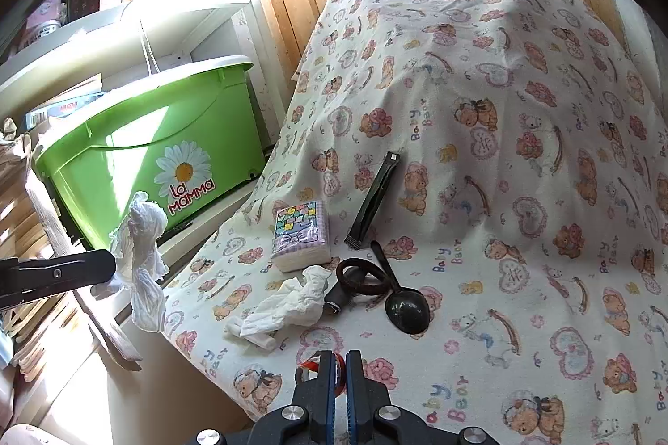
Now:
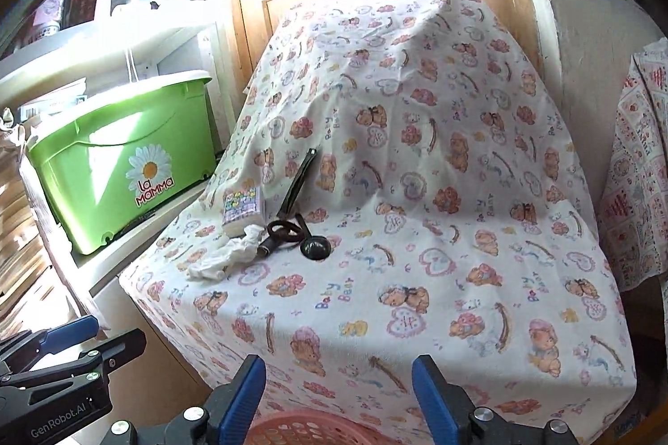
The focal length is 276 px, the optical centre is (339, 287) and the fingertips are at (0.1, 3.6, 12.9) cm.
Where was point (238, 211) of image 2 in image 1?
[293, 237]
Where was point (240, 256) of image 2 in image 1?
[299, 318]
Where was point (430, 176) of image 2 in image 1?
[553, 206]
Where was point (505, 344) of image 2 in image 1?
out of view
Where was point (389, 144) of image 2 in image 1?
[500, 156]
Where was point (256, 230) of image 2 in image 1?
[320, 277]
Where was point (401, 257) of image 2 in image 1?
[527, 338]
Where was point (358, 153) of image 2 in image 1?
[459, 165]
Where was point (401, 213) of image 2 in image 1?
[520, 259]
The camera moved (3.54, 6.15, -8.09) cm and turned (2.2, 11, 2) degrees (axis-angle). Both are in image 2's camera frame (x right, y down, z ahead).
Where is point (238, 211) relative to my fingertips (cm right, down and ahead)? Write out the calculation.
In image 1: (293, 237)
Lens distortion: too large to triangulate
Depth by eye ≈ 31.8 cm
Right of the camera ≈ -12.6 cm
Down from the camera ≈ -9.6 cm
Offset = (right, down, depth) - fingertips = (-12.6, -9.6, 31.8) - (0.1, 3.6, 12.9) = (-12.7, -13.2, 18.9) cm
Between the fingers? no
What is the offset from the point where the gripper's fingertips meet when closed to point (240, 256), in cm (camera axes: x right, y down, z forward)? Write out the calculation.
In image 1: (299, 318)
Lens distortion: small
Without the rotation = (299, 318) rotated by (-2.2, -11, -2) degrees = (244, 333)
Disparity in y = 333 - 256 = 77 px
Pixels from centre = 333 - 287 = 46 px
Depth = (focal length * move down - pixels from centre * move ahead) / disparity = (276 * 6.15 - 46 * (-8.09)) / 77 = (1697.4 - (-372.14)) / 77 = 2069.54 / 77 = 26.9 cm
Right of the camera ≈ -10.1 cm
Down from the camera ≈ -3.3 cm
Offset = (right, down, depth) - fingertips = (-10.1, -3.3, 26.9) - (0.1, 3.6, 12.9) = (-10.2, -6.9, 14.0) cm
Between the fingers? no
